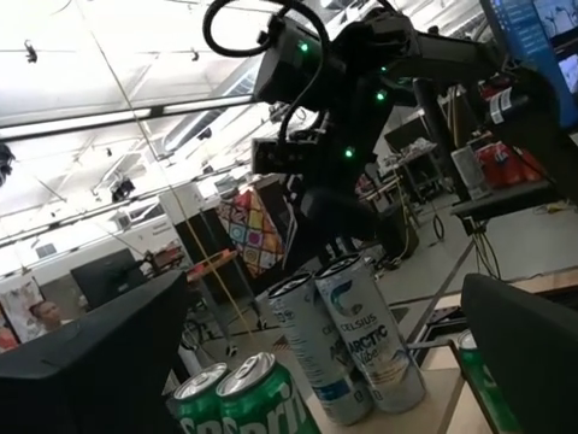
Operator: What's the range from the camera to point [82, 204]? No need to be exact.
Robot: 4.5 m or so.
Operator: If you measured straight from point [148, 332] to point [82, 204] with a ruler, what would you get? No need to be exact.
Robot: approx 5.0 m
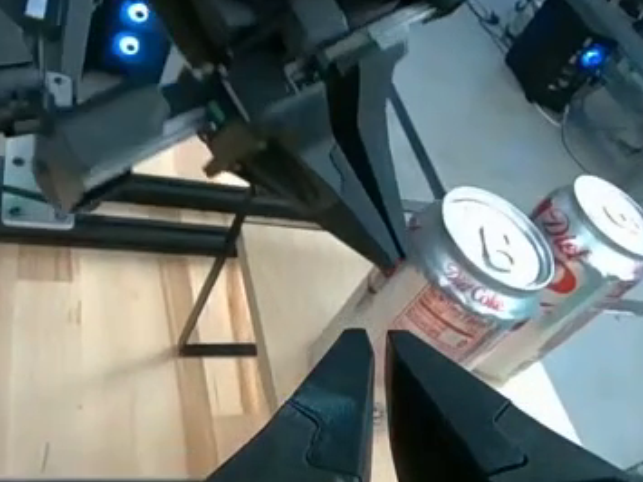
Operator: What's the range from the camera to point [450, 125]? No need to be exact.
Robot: 2.6 m or so.
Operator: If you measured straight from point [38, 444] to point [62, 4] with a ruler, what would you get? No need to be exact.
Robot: approx 1.5 m
